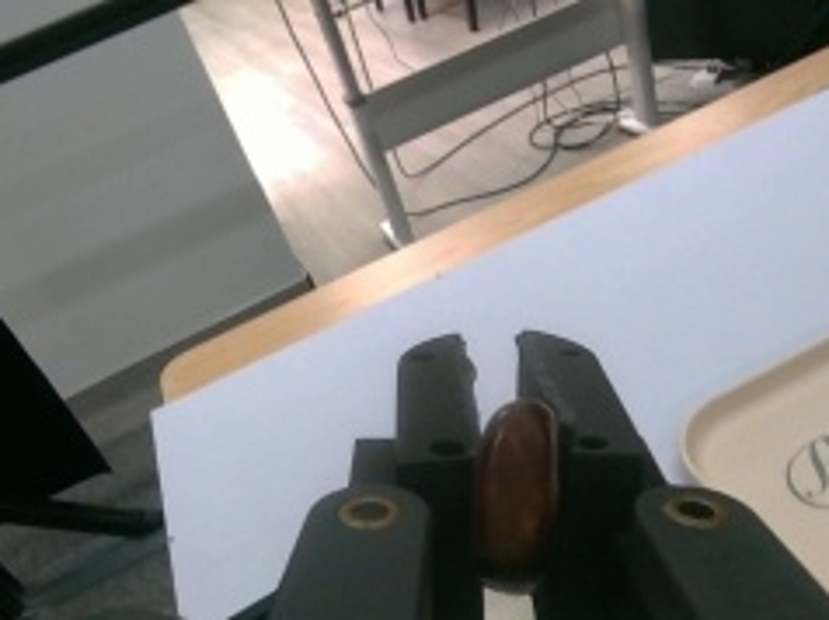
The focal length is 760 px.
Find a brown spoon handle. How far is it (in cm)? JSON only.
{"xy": [513, 489], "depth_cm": 8.7}
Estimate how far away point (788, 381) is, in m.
0.32
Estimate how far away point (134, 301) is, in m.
1.74
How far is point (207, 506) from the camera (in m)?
0.38
